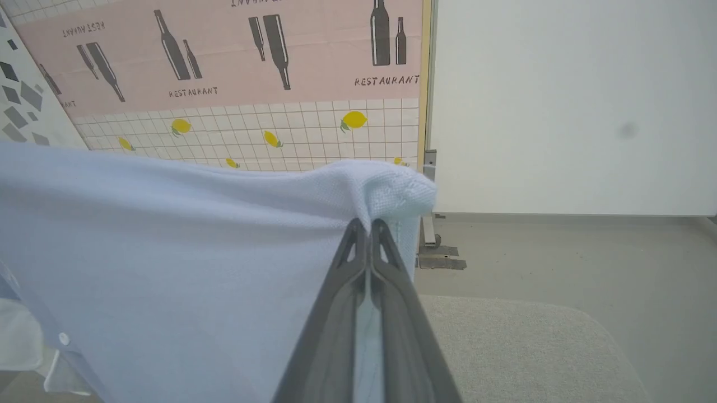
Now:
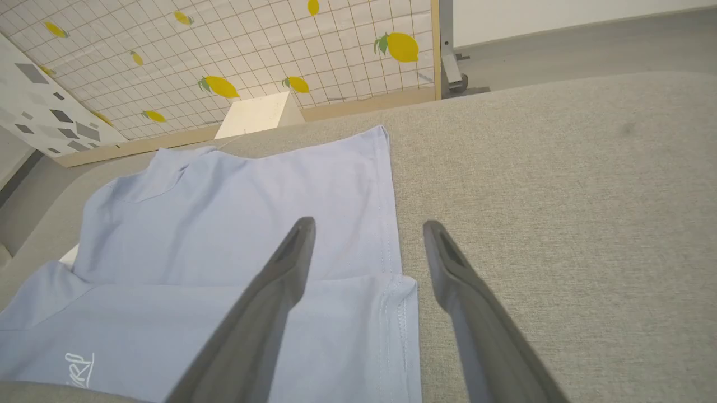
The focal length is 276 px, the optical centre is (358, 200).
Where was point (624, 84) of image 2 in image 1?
[523, 319]
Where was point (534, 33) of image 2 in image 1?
[494, 214]
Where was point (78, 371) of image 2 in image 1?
out of view
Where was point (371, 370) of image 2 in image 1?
out of view
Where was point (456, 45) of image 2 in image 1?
[434, 211]
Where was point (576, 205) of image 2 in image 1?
out of view
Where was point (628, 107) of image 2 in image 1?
[520, 342]
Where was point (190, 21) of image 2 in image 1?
[237, 166]
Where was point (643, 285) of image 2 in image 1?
out of view
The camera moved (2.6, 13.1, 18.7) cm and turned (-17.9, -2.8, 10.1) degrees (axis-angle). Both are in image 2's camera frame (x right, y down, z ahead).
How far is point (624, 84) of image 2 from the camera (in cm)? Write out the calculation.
Match in image 1: (523, 319)
Lens distortion: too large to triangulate
Estimated depth ≈ 29.6 cm
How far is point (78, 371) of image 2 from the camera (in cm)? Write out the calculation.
Match in image 1: out of view, so can't triangulate
Estimated depth ≈ 24.3 cm
